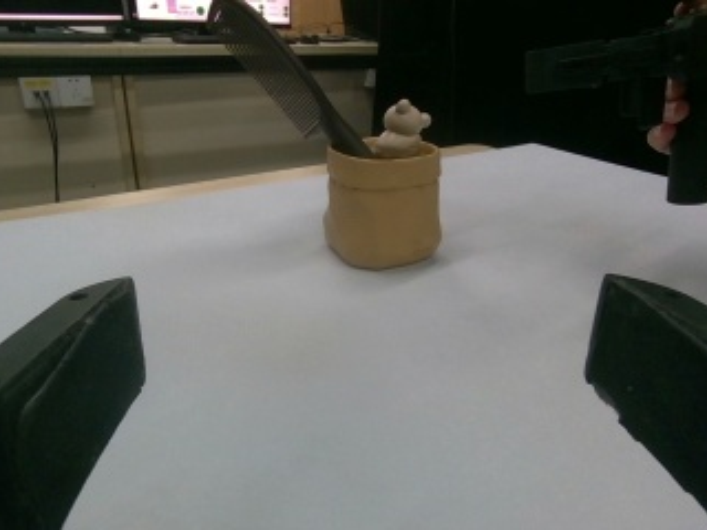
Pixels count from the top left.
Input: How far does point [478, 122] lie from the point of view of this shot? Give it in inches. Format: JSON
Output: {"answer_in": 52.9}
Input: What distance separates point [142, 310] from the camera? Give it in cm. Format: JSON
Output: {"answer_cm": 27.3}
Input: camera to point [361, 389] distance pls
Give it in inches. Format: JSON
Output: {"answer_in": 9.0}
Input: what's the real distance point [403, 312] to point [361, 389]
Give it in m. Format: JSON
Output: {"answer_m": 0.074}
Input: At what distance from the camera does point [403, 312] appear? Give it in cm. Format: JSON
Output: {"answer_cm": 29.1}
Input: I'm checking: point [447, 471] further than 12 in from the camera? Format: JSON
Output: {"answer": false}
